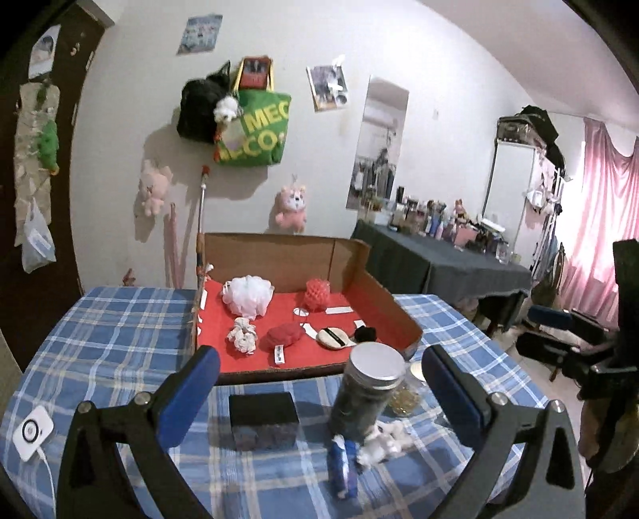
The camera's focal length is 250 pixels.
Question: i need the depth for point (478, 254)
Answer in cm.
Answer: about 130.9 centimetres

Question: Roughly how far is point (494, 314) from point (478, 254) in the actual scene, in cm?
Answer: about 59.7 centimetres

Question: What's the 3D distance point (319, 264) to point (331, 131), in cm?
Answer: about 99.9 centimetres

Question: How far is point (232, 170) from where the picture was taken, in cm?
Answer: about 112.9 centimetres

Question: Could you estimate how far point (497, 232) is from the camera, in cm?
Answer: about 147.4 centimetres

